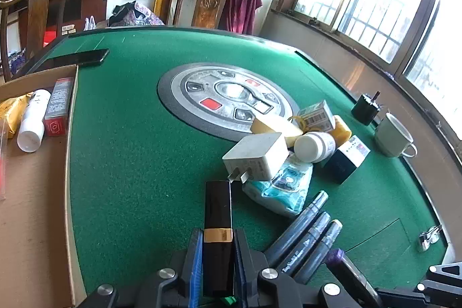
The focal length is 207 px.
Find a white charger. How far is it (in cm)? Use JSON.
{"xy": [258, 156], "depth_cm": 15.7}
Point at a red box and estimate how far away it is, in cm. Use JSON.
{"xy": [58, 107], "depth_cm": 15.8}
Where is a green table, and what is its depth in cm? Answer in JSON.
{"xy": [140, 161], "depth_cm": 18.1}
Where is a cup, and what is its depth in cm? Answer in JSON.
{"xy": [392, 135], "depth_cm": 29.1}
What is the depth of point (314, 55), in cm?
125.4
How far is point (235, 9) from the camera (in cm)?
89.2
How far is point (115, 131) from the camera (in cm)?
19.6
